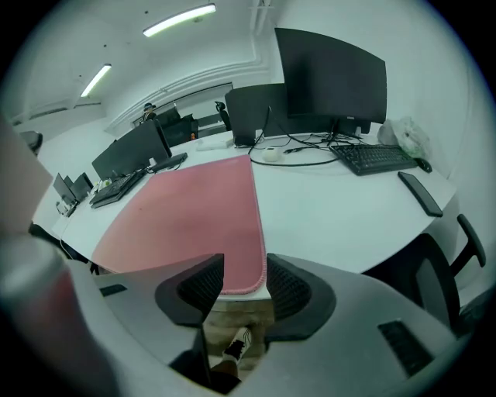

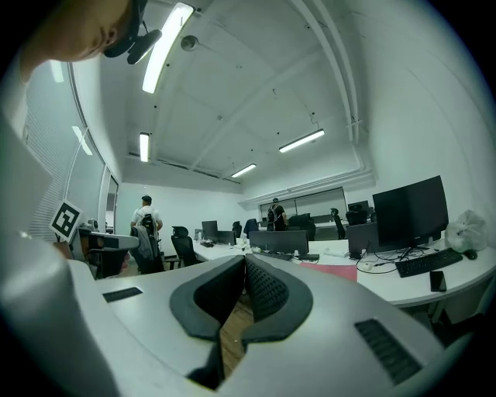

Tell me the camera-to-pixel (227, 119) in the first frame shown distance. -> Relative to the camera, pixel (227, 119) in the first frame shown sits at a depth of 73.0 inches.
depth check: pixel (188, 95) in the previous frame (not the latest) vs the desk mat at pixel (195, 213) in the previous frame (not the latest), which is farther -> Checking pixel (188, 95) in the previous frame (not the latest) against the desk mat at pixel (195, 213) in the previous frame (not the latest), the farther from the camera turns out to be pixel (188, 95) in the previous frame (not the latest).
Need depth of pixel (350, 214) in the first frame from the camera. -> The range from the camera to pixel (350, 214) in the first frame is 6.2 inches.
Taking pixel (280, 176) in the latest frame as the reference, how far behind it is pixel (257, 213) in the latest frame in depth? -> Pixel (257, 213) in the latest frame is farther from the camera than pixel (280, 176) in the latest frame by 39.2 inches.
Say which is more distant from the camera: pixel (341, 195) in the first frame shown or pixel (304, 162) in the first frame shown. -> Seen from the camera, of pixel (341, 195) in the first frame shown and pixel (304, 162) in the first frame shown the further one is pixel (304, 162) in the first frame shown.
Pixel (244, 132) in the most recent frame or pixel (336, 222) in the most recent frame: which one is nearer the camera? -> Out of pixel (244, 132) in the most recent frame and pixel (336, 222) in the most recent frame, closest to the camera is pixel (336, 222) in the most recent frame.
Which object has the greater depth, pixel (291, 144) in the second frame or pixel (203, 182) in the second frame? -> Of the two, pixel (291, 144) in the second frame and pixel (203, 182) in the second frame, the farther is pixel (203, 182) in the second frame.
